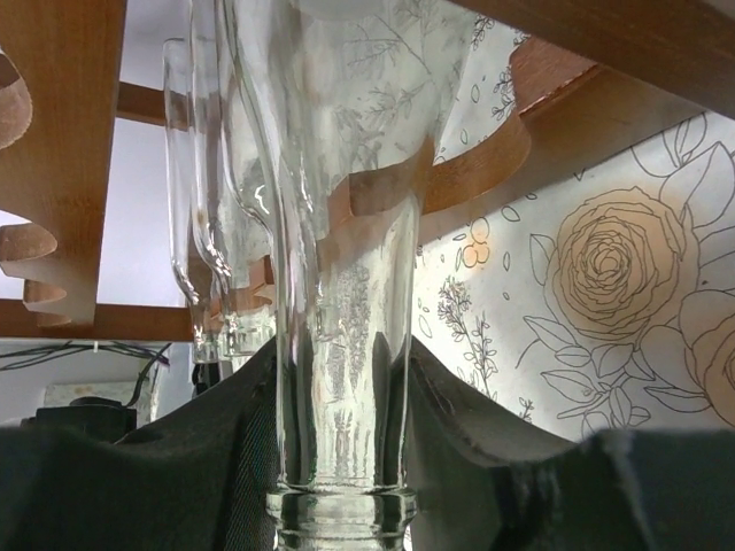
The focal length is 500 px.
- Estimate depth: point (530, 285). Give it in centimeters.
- 15.2 centimeters
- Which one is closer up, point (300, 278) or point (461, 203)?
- point (300, 278)
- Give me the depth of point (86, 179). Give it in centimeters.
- 12.4 centimeters
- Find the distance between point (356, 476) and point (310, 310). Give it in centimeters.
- 3.6 centimeters
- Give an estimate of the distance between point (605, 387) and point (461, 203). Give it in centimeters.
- 6.4 centimeters
